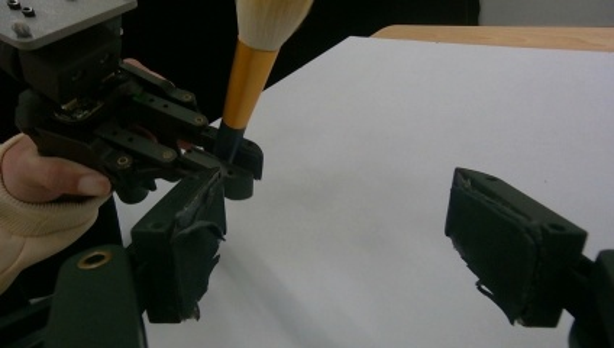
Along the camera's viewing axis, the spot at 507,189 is 0.083 metres out.
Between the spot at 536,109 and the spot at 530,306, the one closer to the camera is the spot at 530,306.
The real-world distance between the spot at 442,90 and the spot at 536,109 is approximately 0.101 metres.
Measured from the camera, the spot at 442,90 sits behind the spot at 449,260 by 0.152 metres.
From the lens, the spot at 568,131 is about 0.256 metres away.
